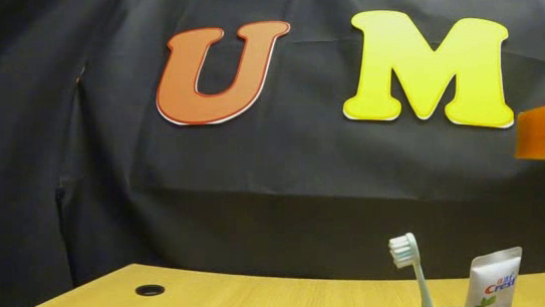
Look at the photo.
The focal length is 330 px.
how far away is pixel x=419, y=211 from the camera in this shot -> 0.526 m
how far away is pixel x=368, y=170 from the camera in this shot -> 0.559 m
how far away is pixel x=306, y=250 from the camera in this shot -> 0.574 m
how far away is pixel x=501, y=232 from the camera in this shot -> 0.483 m
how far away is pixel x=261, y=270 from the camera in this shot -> 0.591 m
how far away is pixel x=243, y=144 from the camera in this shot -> 0.629 m
